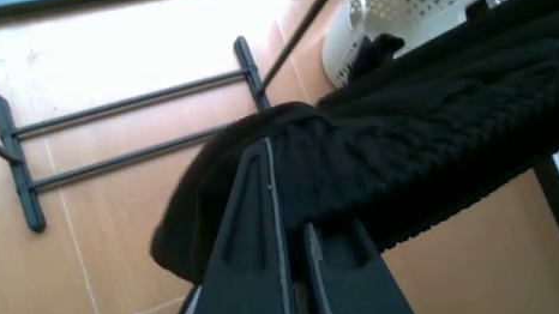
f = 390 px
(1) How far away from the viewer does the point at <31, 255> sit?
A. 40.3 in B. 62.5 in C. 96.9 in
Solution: A
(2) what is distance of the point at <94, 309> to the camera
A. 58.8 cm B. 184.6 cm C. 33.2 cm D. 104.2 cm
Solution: D
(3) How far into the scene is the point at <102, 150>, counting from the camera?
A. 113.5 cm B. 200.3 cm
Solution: A
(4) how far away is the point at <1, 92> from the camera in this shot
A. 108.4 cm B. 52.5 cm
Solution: A
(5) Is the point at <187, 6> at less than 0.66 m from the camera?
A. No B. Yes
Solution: A
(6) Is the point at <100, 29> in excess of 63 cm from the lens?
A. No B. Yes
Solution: B
